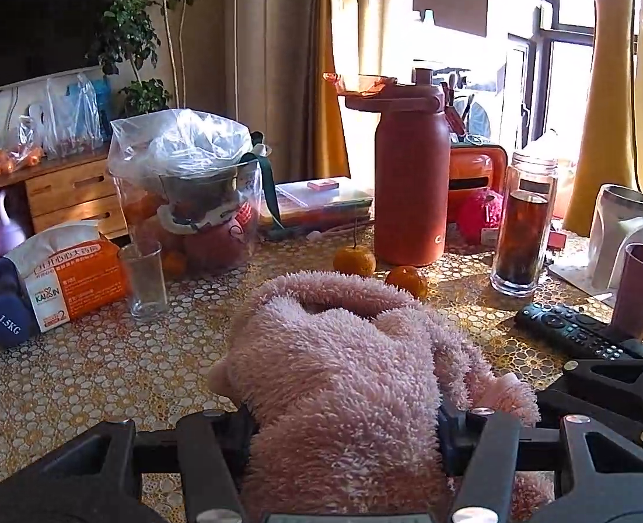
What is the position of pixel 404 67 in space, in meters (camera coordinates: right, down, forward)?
(0.349, -0.847, 1.744)

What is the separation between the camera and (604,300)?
49.7 cm

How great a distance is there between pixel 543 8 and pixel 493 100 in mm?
880

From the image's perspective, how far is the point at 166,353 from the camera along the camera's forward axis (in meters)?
0.420

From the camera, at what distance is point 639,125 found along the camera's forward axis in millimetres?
904

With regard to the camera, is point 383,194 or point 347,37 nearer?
point 383,194

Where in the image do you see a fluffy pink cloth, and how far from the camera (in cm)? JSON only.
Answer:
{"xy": [347, 359], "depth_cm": 11.6}

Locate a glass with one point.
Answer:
(143, 278)

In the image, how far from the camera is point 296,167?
1833mm

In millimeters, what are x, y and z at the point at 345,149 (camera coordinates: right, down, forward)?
(88, -434, 1658)

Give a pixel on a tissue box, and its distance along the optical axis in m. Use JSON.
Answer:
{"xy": [67, 278], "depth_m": 0.448}

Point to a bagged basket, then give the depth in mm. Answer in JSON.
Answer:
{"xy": [195, 190], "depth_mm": 531}

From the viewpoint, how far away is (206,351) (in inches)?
16.71

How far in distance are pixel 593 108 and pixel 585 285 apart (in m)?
0.605

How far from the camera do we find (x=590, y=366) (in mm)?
162

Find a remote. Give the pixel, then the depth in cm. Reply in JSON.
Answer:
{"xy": [580, 333], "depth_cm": 40.4}

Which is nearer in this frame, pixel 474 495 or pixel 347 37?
pixel 474 495

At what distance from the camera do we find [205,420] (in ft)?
0.314

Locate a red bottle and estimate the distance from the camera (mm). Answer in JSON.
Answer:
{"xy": [411, 190], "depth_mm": 553}

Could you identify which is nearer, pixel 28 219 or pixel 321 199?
pixel 321 199

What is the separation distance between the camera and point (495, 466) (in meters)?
0.071

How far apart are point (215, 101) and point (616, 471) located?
6.531ft

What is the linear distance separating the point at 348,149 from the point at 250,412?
161.7 cm
